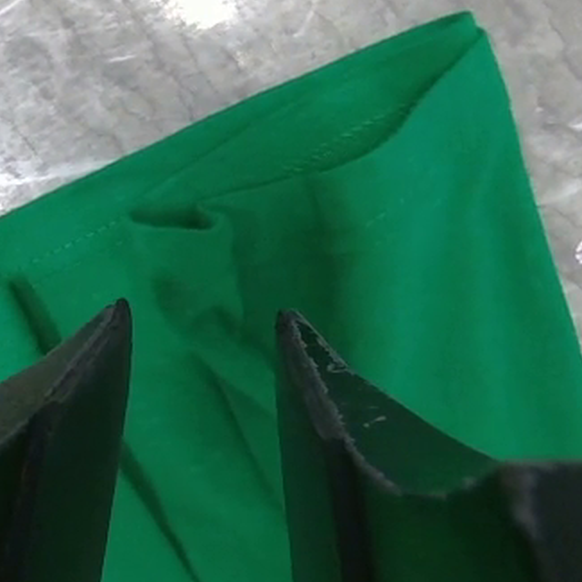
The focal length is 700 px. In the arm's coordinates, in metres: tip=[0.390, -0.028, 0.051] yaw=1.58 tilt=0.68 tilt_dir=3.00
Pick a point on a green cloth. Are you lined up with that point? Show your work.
Green cloth: pixel (359, 196)
Where the gripper would land, going straight down: (191, 280)
Offset right in the image ≈ 0.042 m
Offset up in the image ≈ 0.023 m
Image right, in the arm's axes = (cos(yaw), sin(yaw)) = (cos(1.58), sin(1.58)) = (-0.009, 1.000)
Image up, in the arm's axes = (-sin(yaw), cos(yaw)) = (-1.000, -0.009)
Move = offset right × image right + offset up × image up = 0.042 × (-0.009, 1.000) + 0.023 × (-1.000, -0.009) = (-0.023, 0.042) m
New position = tip + move = (0.390, -0.028) + (-0.023, 0.042) = (0.367, 0.014) m
Distance to move = √((-0.023)² + 0.042²) = 0.048 m
Lined up (within 0.02 m)? 0.048 ≥ 0.02, so no
